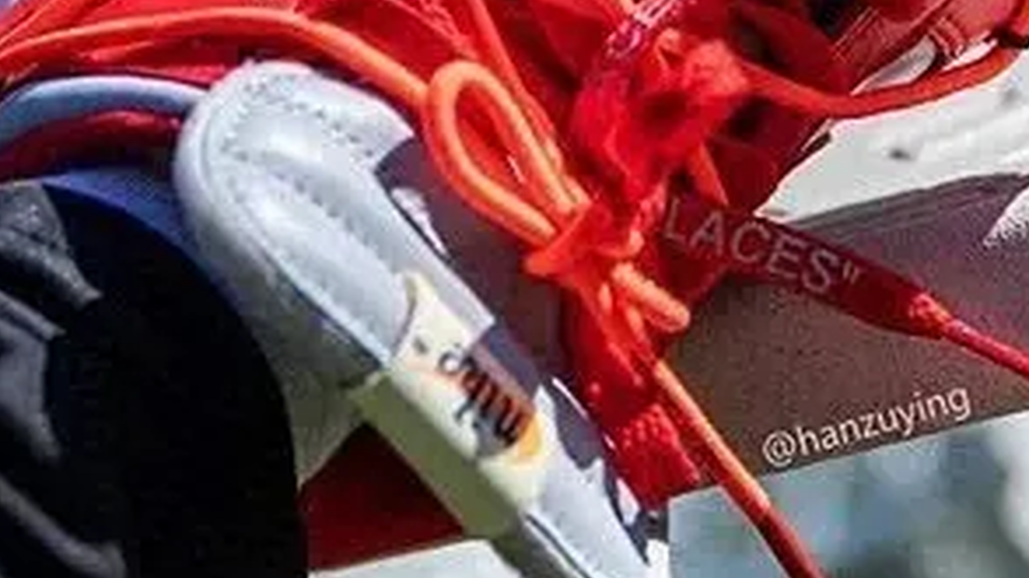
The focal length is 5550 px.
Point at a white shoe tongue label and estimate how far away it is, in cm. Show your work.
Position in the image: (460, 415)
Opposite edges: (407, 274), (516, 520)
Apparent span = √((516 − 407)² + (520 − 274)²) = 269 px
True span ≈ 4.3 cm
Depth = focal length × true span ÷ apparent span = 5550 × 4.3 ÷ 269 = 88.7 cm
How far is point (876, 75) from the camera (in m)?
1.002
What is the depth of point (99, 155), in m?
0.946
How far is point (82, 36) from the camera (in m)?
0.959
